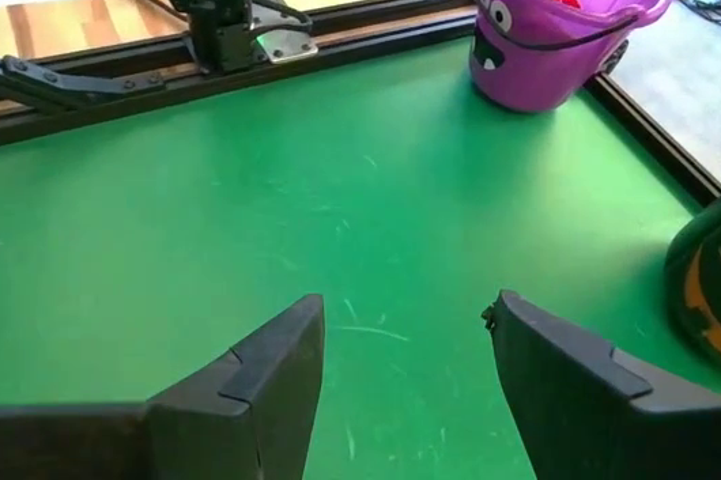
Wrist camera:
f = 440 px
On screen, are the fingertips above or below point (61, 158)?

below

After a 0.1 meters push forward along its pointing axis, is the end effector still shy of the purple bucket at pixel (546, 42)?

yes

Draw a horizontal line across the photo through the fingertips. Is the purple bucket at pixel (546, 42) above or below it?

above

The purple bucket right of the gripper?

yes

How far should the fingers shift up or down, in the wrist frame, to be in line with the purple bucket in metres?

up 0.077

